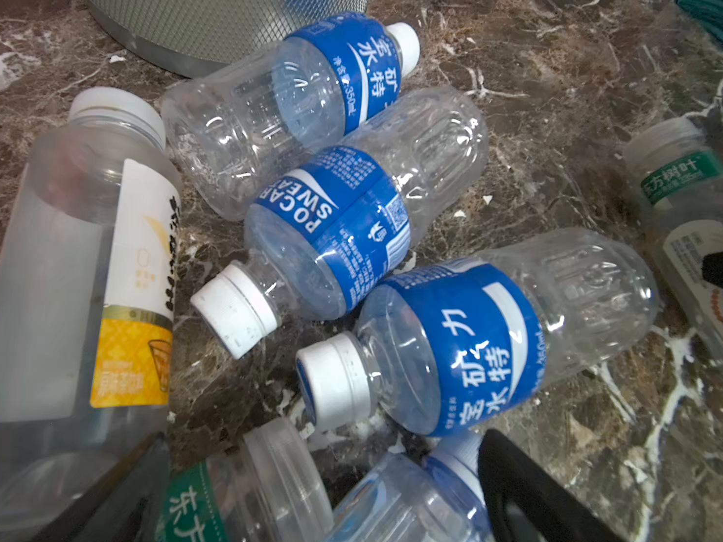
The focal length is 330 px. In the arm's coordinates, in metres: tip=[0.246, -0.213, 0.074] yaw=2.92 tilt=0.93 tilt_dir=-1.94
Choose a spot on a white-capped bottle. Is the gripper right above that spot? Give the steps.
White-capped bottle: at (336, 222)
Where the gripper would land: (307, 447)
Offset right in the image: about 0.007 m
Offset up in the image: about 0.071 m
Image right, in the arm's axes = (cos(yaw), sin(yaw)) = (cos(2.92), sin(2.92)) = (-0.976, 0.220)
Image up, in the arm's axes = (-sin(yaw), cos(yaw)) = (-0.220, -0.976)
Move = offset right * image right + offset up * image up = 0.007 * (-0.976, 0.220) + 0.071 * (-0.220, -0.976) = (-0.022, -0.068) m
Target = tip + move = (0.246, -0.213) + (-0.022, -0.068) = (0.224, -0.281) m
Distance to move = sqrt((-0.022)^2 + (-0.068)^2) = 0.071 m
Lined up (within 0.02 m)? 0.071 >= 0.02, so no
